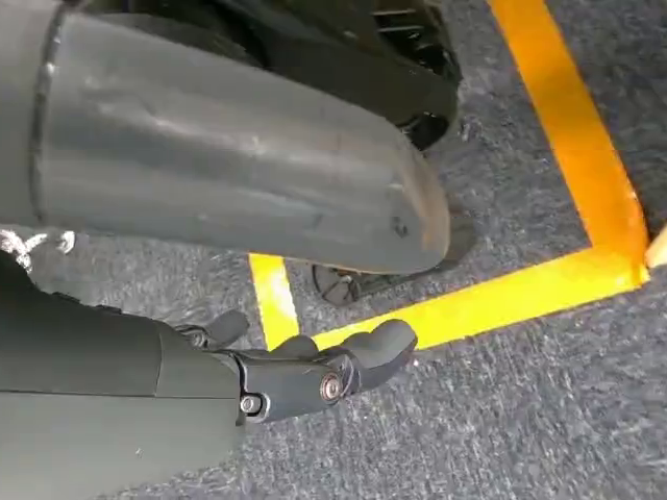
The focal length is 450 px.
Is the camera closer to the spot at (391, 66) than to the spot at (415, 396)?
Yes.

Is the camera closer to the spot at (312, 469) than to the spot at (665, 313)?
No.

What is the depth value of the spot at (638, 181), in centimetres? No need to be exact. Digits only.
62

